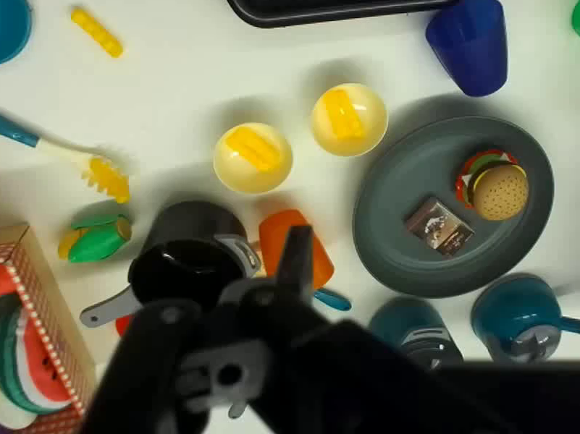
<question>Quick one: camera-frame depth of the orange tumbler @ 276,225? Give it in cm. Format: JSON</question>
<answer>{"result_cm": 59.2}</answer>
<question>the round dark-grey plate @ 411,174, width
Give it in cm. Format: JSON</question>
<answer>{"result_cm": 25.1}</answer>
